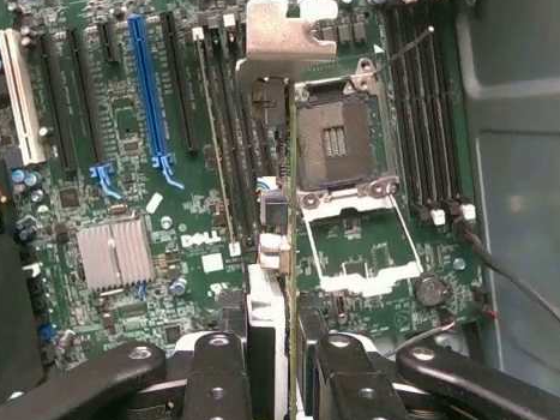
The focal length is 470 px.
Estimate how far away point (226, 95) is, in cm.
31.1
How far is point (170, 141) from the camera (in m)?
0.314
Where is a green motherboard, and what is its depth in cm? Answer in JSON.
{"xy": [134, 180], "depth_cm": 31.6}
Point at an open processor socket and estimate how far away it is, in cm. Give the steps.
Location: (337, 151)
Edge pixels: (332, 79), (351, 209)
Size in the image = √((351 - 332)² + (209 - 79)²) = 131 px
True size ≈ 8.6 cm
Depth = focal length · true size / size in the image = 470 · 8.6 / 131 = 30.9 cm
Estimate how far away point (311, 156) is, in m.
0.316
